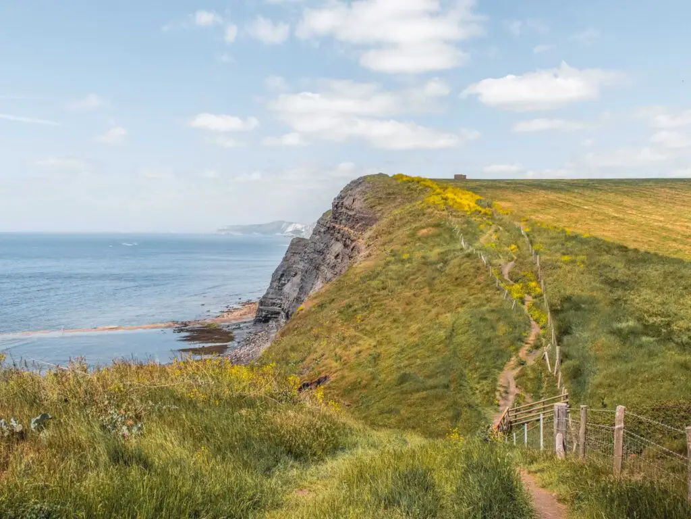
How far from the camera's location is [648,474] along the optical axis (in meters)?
9.29

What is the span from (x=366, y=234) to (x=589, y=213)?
28.4m

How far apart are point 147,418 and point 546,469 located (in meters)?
7.91

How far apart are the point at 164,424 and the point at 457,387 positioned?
1792 centimetres

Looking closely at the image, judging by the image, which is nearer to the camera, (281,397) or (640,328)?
(281,397)

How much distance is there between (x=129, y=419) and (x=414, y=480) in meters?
5.29

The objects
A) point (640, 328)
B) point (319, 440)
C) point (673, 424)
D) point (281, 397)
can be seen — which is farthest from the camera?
point (640, 328)

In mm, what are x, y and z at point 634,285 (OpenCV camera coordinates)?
(18844, 1693, 31812)

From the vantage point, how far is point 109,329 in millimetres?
70500

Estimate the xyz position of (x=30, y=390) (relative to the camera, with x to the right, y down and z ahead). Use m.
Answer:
(-6.19, 2.56, 9.58)

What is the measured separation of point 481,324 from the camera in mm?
28984

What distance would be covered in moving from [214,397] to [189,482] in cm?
481

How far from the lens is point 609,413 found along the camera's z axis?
18422 mm

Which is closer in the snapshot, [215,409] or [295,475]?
[295,475]

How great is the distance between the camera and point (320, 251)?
6562 centimetres

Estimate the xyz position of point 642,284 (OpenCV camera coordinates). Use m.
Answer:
(19.35, 1.65, 31.78)

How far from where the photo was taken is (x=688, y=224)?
5397 cm

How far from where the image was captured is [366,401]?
83.4 ft

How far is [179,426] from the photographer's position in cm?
891

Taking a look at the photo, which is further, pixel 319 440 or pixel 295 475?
pixel 319 440

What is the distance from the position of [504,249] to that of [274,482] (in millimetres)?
37329

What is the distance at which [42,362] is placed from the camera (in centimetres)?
1170

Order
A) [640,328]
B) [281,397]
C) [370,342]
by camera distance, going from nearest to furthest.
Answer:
[281,397]
[640,328]
[370,342]
